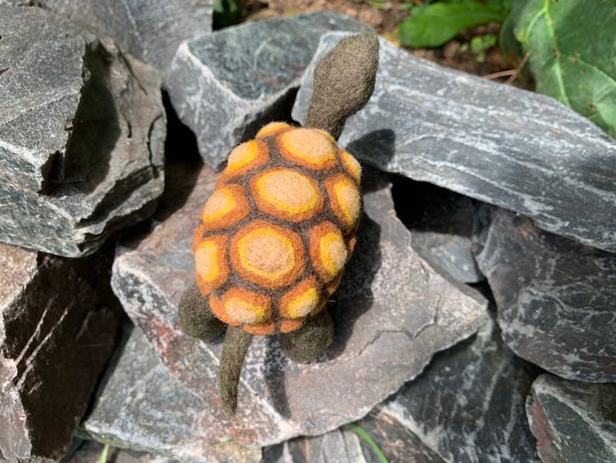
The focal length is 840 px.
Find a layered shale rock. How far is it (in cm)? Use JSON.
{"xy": [361, 312], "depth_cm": 31.7}
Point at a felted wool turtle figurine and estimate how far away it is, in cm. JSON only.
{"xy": [281, 224], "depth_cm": 24.4}
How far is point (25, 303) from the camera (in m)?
0.30
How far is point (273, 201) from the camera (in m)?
0.24
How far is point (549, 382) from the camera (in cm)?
32.8
